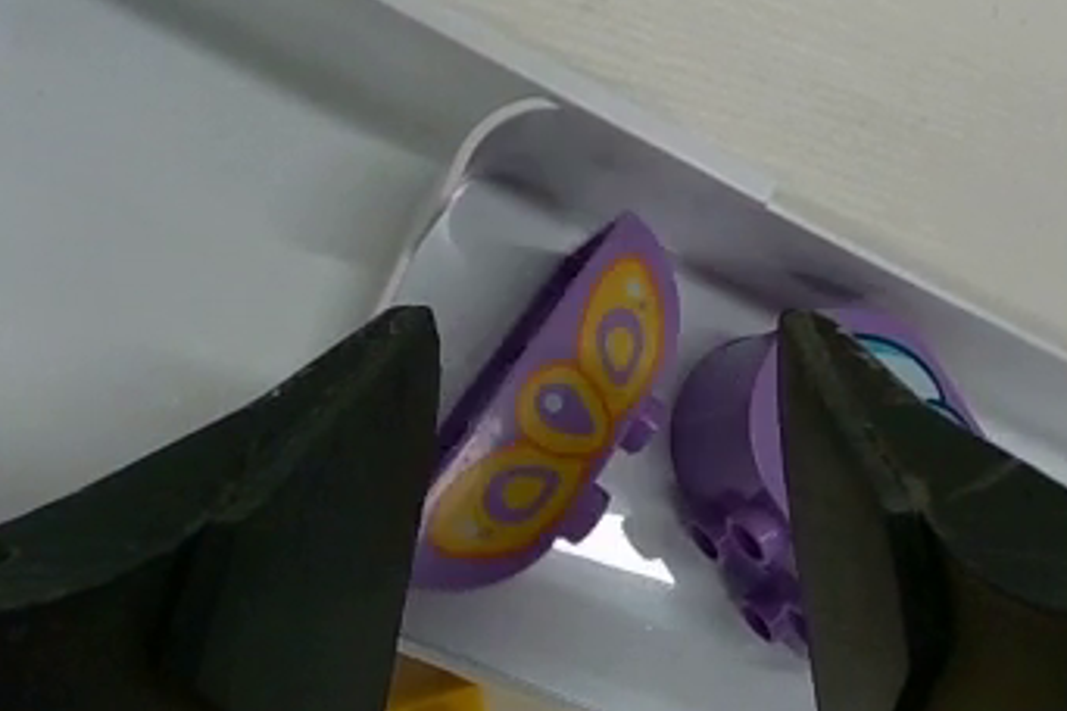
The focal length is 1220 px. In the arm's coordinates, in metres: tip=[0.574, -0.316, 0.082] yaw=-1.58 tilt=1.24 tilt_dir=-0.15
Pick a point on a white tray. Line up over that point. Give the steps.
White tray: at (45, 160)
Going straight down, the gripper lands at: (557, 373)
Offset right in the picture ~ -0.073 m
Offset up in the picture ~ 0.035 m
Picture right, in the arm's axes = (cos(yaw), sin(yaw)) = (cos(-1.58), sin(-1.58)) = (-0.009, -1.000)
Picture up, in the arm's axes = (-sin(yaw), cos(yaw)) = (1.000, -0.009)
Move = offset right * picture right + offset up * picture up = -0.073 * (-0.009, -1.000) + 0.035 * (1.000, -0.009) = (0.036, 0.073) m
Target = tip + move = (0.574, -0.316) + (0.036, 0.073) = (0.610, -0.243) m
Length of the move = sqrt(0.036**2 + 0.073**2) = 0.081 m
Lined up already (within 0.02 m)? 0.081 >= 0.02, so no
